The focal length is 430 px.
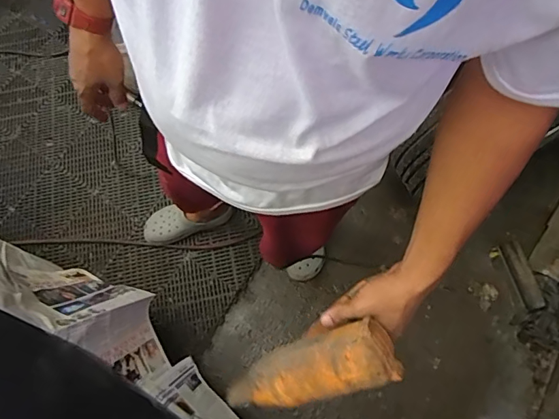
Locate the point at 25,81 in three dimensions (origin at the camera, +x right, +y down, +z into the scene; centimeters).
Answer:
(-97.7, -49.2, 161.8)

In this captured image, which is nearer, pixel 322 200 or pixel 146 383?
pixel 322 200

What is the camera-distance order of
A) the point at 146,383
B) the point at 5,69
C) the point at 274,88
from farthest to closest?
the point at 5,69 > the point at 146,383 > the point at 274,88

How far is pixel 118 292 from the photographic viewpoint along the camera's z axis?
1084mm

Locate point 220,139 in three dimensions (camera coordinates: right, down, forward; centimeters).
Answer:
(-5.1, -6.2, 37.1)

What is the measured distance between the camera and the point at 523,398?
124.9 centimetres

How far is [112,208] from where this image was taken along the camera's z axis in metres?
1.45

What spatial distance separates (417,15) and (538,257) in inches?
51.98

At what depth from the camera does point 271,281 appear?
4.486 feet

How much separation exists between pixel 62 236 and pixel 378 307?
1.22 metres

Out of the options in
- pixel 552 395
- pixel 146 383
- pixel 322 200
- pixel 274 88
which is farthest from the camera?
pixel 552 395

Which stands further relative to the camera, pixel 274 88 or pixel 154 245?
pixel 154 245

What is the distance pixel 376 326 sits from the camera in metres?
0.50

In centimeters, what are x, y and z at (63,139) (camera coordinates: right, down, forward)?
(-77.4, -25.2, 152.6)

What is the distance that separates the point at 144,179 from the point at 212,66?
123.7 cm

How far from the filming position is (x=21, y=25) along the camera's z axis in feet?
5.60

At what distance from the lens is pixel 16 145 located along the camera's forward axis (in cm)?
152.3

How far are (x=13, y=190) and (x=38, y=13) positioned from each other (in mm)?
804

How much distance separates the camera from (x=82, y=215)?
1440 millimetres

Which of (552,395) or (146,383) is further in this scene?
(552,395)

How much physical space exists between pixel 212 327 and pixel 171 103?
1.06 meters

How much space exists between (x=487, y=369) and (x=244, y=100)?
1.26 metres

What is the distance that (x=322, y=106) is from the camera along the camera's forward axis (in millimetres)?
330
